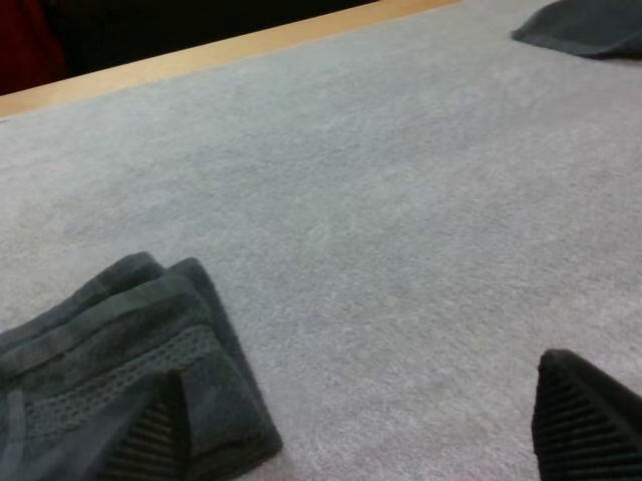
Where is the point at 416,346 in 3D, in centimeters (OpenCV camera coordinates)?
(5.1, 5.9, 37.7)

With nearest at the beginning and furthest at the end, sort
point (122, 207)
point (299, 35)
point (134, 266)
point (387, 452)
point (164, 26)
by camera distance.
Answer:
point (387, 452) < point (134, 266) < point (122, 207) < point (299, 35) < point (164, 26)

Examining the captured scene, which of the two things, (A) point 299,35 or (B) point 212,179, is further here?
(A) point 299,35

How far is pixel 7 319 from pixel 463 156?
36.3cm

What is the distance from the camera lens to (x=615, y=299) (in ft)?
1.260

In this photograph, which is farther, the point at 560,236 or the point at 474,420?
the point at 560,236

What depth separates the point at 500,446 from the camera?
32.8 cm

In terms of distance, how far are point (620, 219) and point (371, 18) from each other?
0.382 metres

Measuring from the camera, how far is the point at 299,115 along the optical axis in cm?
56.7

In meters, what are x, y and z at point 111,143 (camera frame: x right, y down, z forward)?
(-0.206, -0.100, 0.570)

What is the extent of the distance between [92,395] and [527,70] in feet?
1.520

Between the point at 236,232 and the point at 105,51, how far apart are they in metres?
0.731

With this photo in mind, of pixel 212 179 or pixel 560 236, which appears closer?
pixel 560 236

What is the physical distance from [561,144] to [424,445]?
0.283 metres

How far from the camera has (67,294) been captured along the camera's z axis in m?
0.442

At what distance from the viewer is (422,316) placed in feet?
1.287

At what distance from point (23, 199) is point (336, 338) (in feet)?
1.039

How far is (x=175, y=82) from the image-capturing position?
0.635 m

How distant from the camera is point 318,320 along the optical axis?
400 mm

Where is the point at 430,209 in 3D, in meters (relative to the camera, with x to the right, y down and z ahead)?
(0.073, -0.031, 0.460)

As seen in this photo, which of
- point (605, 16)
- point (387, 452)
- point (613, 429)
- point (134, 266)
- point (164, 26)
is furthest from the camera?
point (164, 26)

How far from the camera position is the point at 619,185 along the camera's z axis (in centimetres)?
45.4

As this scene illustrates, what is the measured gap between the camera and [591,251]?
41.4 centimetres
